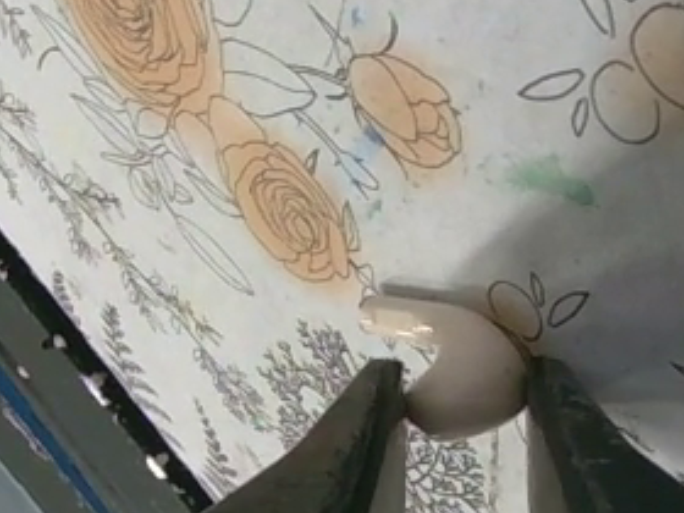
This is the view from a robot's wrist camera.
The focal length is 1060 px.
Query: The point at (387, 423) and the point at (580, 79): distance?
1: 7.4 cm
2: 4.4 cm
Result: 2
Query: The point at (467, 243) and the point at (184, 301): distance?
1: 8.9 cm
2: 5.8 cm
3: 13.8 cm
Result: 1
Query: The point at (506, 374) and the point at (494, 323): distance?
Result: 0.8 cm
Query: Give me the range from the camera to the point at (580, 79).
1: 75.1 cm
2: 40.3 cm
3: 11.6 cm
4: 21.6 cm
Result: 3
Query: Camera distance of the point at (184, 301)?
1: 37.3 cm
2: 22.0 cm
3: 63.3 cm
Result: 2
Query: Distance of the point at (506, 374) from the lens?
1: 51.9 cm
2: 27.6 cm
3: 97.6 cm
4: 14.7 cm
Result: 4
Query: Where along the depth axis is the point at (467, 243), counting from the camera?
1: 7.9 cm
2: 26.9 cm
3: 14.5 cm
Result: 3
